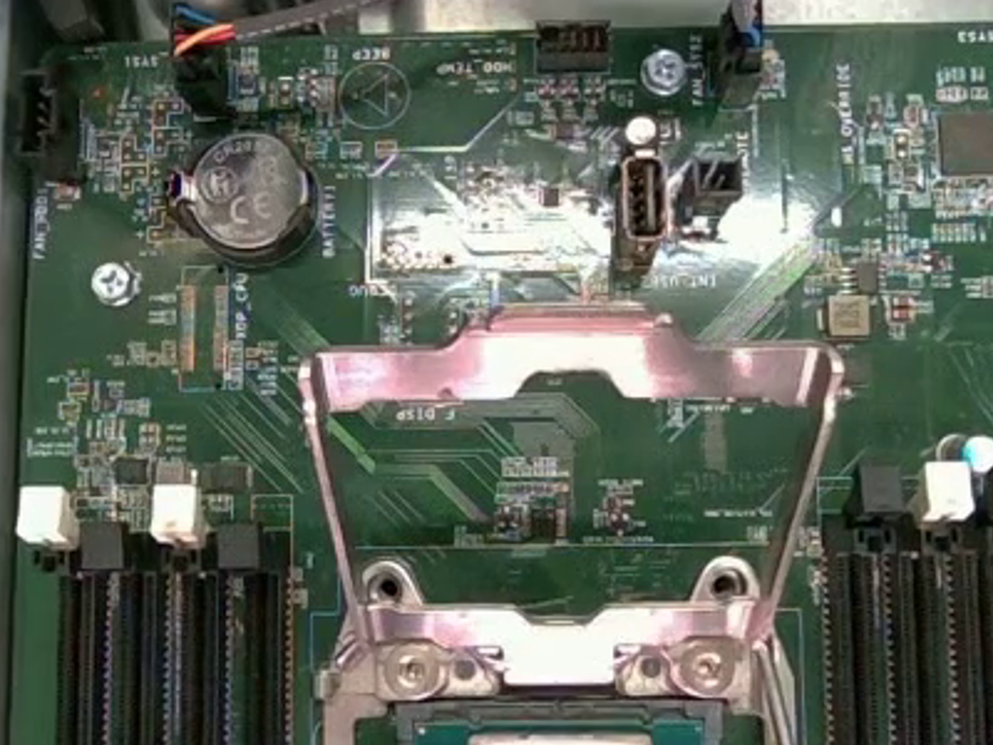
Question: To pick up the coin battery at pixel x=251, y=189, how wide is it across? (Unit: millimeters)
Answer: 21 mm

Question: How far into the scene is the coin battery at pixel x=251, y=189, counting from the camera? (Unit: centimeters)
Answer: It's roughly 16.3 cm from the lens.

